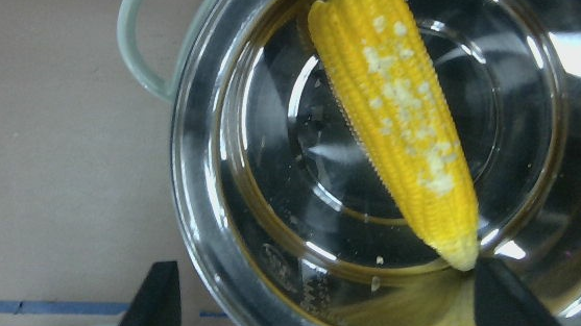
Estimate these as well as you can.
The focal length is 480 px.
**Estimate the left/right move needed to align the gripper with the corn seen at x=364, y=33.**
0.026 m right

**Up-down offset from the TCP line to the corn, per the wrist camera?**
0.080 m up

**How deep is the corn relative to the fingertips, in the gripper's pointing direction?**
0.091 m

